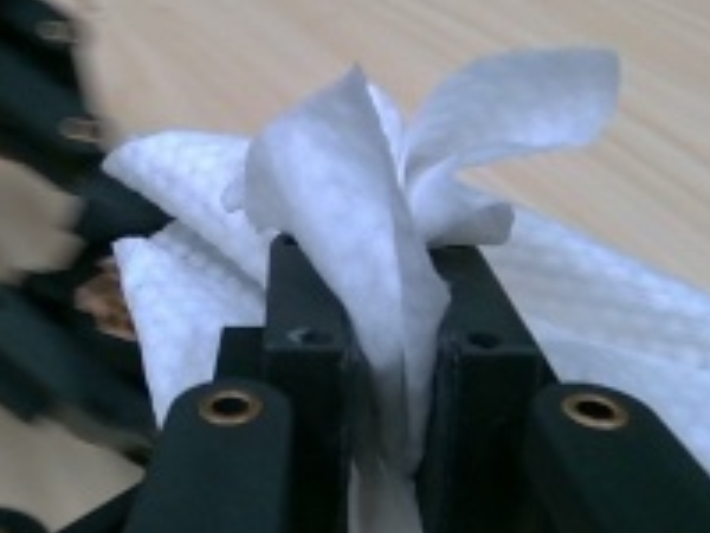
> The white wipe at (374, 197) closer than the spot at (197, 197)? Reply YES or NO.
YES
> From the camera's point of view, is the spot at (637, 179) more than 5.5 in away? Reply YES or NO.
YES
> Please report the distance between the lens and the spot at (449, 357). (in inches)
I'd estimate 3.0 in.
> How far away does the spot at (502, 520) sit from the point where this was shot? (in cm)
It's about 7.8 cm away.
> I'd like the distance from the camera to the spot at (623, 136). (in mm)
252 mm or so.
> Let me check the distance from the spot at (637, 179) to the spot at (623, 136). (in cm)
Estimated: 2.0 cm.
